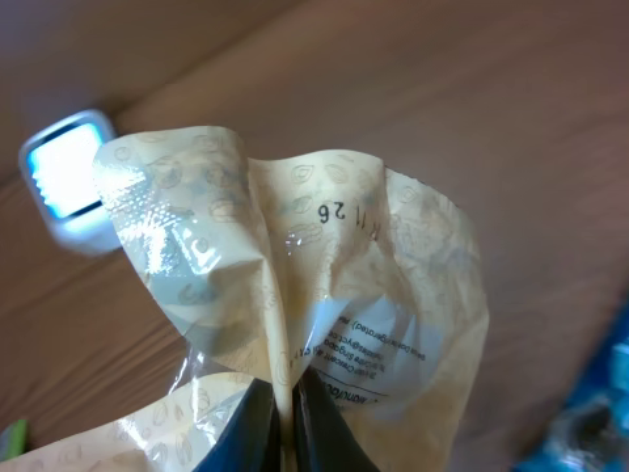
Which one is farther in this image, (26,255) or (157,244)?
(26,255)

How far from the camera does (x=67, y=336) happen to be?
46.0 centimetres

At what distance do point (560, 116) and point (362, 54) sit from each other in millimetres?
190

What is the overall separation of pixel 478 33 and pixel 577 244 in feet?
0.698

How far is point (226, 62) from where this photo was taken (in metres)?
0.472

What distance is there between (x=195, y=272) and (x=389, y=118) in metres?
0.368

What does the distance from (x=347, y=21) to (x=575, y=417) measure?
40.7 centimetres

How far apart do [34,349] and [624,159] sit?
616 millimetres

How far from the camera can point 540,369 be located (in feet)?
1.142

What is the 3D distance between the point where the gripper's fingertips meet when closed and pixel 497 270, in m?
0.316

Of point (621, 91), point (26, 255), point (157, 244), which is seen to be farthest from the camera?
point (26, 255)

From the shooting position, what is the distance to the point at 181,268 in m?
0.080

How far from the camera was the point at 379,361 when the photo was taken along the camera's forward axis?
9.4 cm

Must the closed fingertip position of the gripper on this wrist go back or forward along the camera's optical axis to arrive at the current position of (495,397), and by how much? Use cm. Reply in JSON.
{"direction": "forward", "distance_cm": 25.7}

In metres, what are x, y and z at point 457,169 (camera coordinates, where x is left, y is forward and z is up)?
(-0.128, 0.391, 0.060)

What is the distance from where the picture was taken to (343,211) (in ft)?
0.306

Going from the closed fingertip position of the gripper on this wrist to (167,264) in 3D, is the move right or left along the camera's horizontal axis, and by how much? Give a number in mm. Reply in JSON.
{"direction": "left", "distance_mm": 22}

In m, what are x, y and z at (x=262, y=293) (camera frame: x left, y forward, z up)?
(0.010, 0.083, -0.011)

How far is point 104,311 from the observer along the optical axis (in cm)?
45.3

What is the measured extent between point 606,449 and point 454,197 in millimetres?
213

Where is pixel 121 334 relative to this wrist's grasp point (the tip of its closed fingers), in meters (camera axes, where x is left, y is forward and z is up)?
(0.202, 0.349, -0.072)

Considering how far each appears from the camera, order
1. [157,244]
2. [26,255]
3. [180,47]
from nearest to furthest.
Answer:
[157,244] → [180,47] → [26,255]

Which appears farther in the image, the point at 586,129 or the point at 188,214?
the point at 586,129

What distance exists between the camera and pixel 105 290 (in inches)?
18.01

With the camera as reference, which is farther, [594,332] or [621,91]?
[621,91]

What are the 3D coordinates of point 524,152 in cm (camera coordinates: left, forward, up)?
(-18.2, 37.9, 7.2)

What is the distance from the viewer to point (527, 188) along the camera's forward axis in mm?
374
